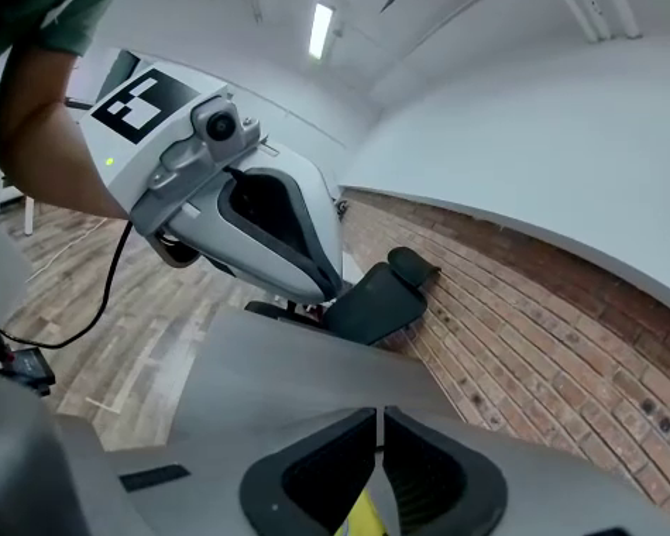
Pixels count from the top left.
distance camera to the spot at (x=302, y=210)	13.7cm
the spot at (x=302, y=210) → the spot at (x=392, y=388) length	58.8cm
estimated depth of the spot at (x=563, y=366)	32.4cm
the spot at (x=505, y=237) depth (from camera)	67.2cm
